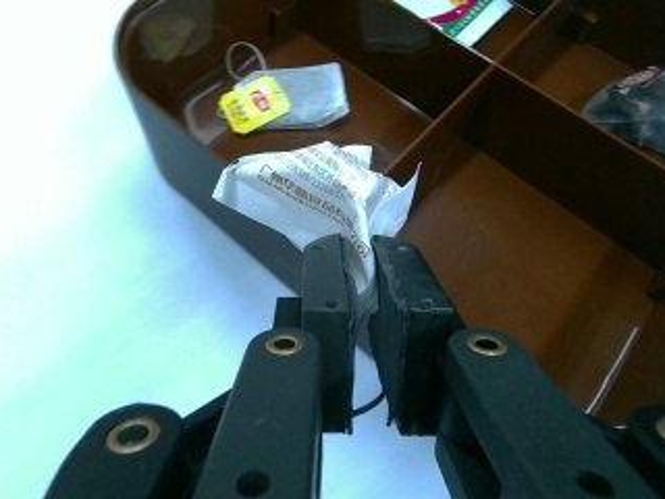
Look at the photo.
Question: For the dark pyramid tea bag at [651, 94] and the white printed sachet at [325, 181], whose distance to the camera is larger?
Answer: dark pyramid tea bag

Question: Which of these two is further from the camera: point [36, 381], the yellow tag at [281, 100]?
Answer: yellow tag at [281, 100]

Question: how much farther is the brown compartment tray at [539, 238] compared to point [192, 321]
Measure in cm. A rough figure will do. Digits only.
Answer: 3

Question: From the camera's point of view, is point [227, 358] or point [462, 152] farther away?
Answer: point [462, 152]

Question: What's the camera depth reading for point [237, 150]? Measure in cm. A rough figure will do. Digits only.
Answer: 22

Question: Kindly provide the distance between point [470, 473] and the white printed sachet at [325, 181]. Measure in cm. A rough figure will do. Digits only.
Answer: 6

